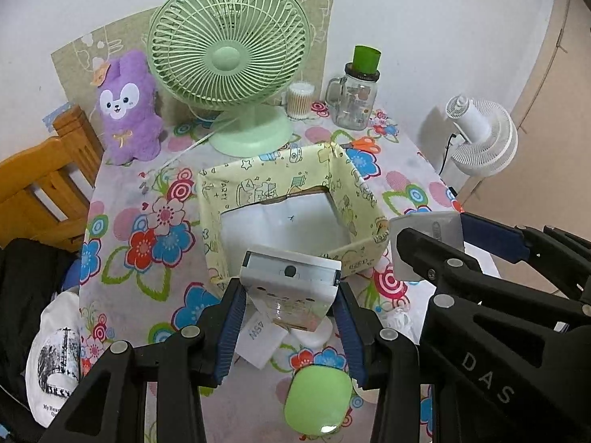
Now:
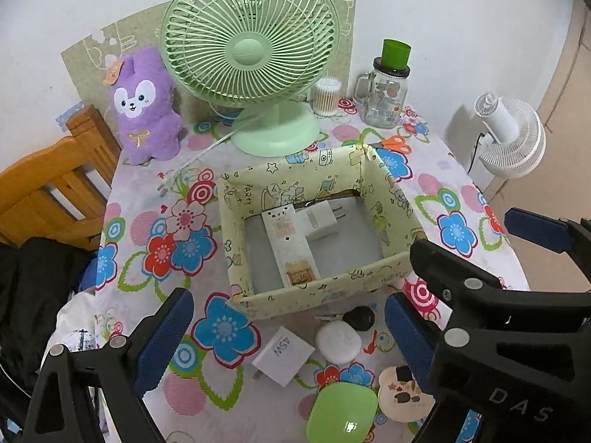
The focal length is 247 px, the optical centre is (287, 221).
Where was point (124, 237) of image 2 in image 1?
[107, 233]
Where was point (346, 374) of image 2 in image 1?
[320, 358]
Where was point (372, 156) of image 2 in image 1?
[339, 154]
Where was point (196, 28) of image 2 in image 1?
[180, 35]
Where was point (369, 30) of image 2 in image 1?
[343, 37]
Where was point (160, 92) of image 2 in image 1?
[144, 95]
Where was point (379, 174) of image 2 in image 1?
[345, 170]
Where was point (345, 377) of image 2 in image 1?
[319, 361]
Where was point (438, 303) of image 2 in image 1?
[408, 289]
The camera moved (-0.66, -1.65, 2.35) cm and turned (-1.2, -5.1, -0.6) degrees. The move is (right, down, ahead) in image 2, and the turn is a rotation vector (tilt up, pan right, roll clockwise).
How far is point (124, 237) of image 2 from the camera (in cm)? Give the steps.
In image 1: (107, 233)
Lens distortion: too large to triangulate
Depth ≈ 34.4 cm
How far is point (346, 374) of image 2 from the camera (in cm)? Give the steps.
In image 1: (320, 358)
Lens distortion: too large to triangulate
Depth ≈ 24.0 cm
